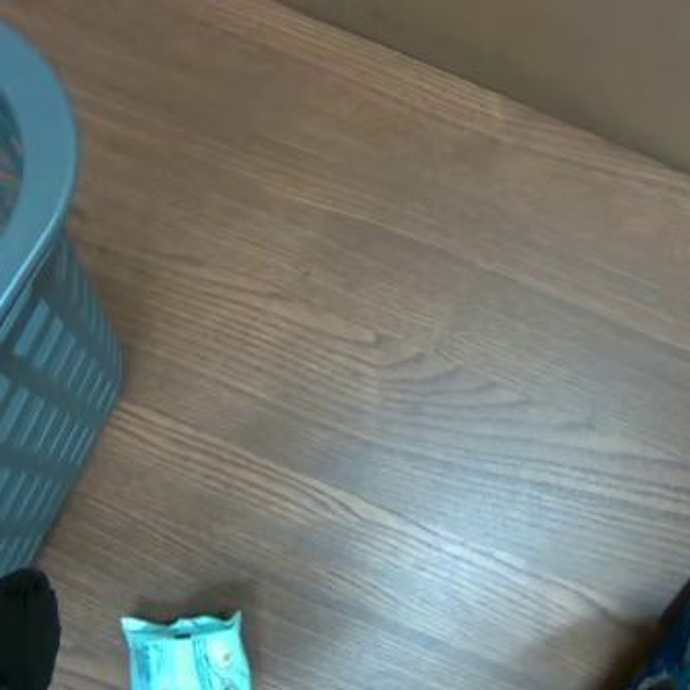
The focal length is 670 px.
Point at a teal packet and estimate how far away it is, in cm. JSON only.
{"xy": [188, 658], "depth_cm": 41.1}
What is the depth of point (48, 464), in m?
0.368
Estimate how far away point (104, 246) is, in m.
0.512
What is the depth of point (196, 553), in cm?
45.9
